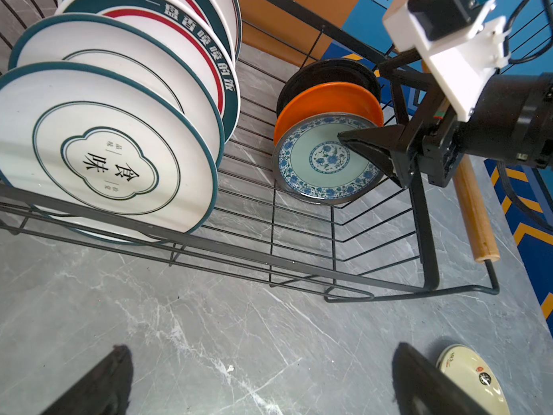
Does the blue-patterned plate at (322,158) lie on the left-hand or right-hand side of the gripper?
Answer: Right, as far as I can tell.
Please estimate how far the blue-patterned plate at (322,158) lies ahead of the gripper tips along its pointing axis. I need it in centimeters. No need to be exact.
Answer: The blue-patterned plate at (322,158): 29 centimeters.
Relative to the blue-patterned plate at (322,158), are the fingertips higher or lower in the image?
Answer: The fingertips are lower in the image.
